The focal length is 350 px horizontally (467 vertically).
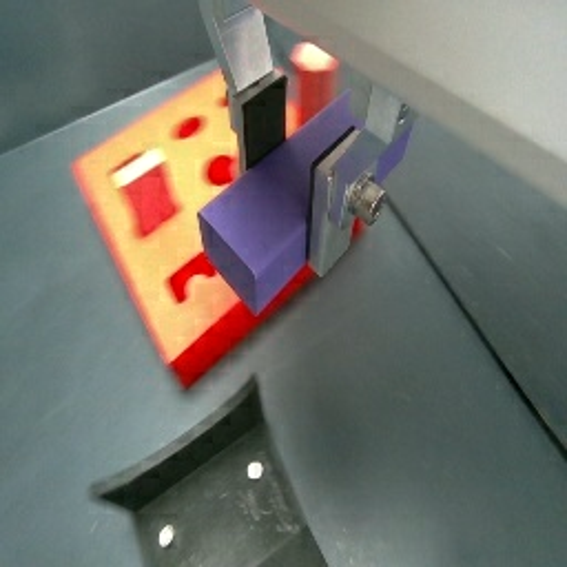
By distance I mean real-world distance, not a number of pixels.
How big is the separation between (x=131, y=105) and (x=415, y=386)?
465mm

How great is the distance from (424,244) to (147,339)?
0.965ft

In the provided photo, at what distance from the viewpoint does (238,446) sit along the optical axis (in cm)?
28.9

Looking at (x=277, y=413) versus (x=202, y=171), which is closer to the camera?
(x=277, y=413)

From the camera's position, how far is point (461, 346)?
32.5 cm

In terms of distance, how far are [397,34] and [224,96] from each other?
382 mm

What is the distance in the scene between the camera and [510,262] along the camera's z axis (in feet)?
1.005

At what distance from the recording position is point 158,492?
0.273 meters

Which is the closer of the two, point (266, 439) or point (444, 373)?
point (266, 439)

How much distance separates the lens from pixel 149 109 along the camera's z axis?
0.492 meters

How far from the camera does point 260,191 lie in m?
0.143

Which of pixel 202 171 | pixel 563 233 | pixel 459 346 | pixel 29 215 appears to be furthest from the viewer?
pixel 29 215

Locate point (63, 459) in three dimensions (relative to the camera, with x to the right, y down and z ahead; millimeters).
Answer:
(-186, 115, 298)

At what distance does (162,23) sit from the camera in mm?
481

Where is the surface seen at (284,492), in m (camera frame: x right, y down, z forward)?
(0.006, 0.125, 0.273)

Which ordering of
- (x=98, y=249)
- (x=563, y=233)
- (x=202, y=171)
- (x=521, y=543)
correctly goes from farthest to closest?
(x=98, y=249) > (x=202, y=171) > (x=563, y=233) > (x=521, y=543)

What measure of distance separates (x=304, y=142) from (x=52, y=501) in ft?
0.983

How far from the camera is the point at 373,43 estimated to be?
2.83 inches

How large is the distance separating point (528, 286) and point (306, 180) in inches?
10.11

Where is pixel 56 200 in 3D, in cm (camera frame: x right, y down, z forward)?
(-27.5, -7.8, 42.6)

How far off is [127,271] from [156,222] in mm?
44

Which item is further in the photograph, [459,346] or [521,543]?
[459,346]

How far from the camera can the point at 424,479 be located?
0.279 meters
